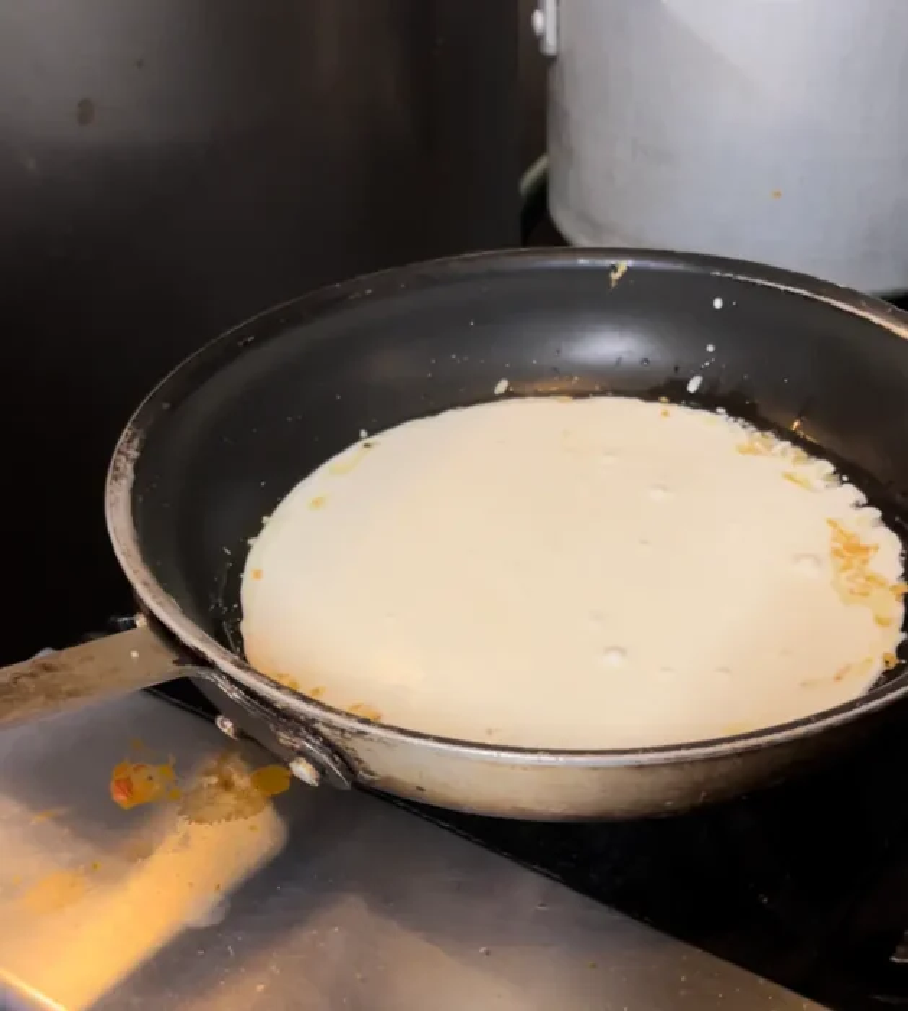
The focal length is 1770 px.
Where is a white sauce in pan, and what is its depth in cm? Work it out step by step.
Location: (578, 576)
Edge pixels: (249, 576), (901, 576)
Apparent span = 901 - 249 = 652 px
Physical span ~ 19.5 cm
Distance from the camera = focal length * physical span / apparent span = 1770 * 19.5 / 652 = 52.9 cm
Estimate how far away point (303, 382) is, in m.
0.57
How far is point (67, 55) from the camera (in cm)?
52.6
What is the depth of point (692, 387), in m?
0.60
